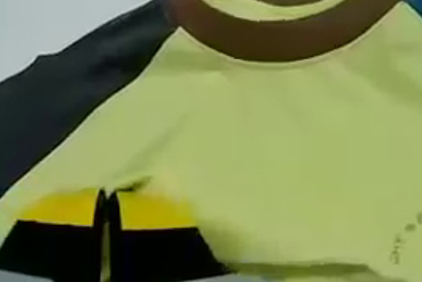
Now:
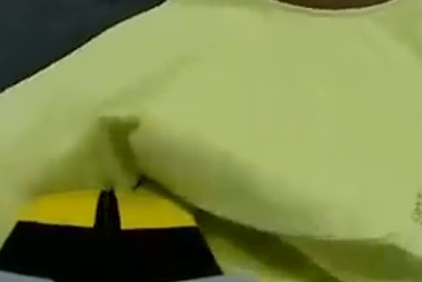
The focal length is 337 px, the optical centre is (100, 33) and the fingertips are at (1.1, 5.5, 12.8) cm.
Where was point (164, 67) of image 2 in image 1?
[151, 143]
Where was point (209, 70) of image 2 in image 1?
[187, 144]
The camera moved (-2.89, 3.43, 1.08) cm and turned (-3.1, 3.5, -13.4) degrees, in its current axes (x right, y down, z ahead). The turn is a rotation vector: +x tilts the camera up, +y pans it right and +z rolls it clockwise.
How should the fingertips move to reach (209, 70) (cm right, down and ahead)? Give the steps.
Same point in image 1: (187, 144)
Lens distortion: significant, but it mostly cancels in the depth
Without the rotation = (187, 144) rotated by (3.1, -3.5, 13.4) degrees = (139, 137)
Parallax in x = 139 - 209 = -70 px
Pixels from centre = 139 - 100 = 39 px
Depth = (focal length * move right - pixels from centre * move ahead) / parallax = (337 * (-2.89) - 39 * 1.08) / (-70) = (-973.93 - 42.12) / (-70) = -1016.05 / (-70) = 14.5 cm
Right of the camera ≈ 4.9 cm
Down from the camera ≈ 1.7 cm
From the fingertips = (right, down, depth) - fingertips = (4.9, 1.7, 14.5) - (1.1, 5.5, 12.8) = (3.8, -3.8, 1.7) cm
Would closing now pinch that exact spot? no
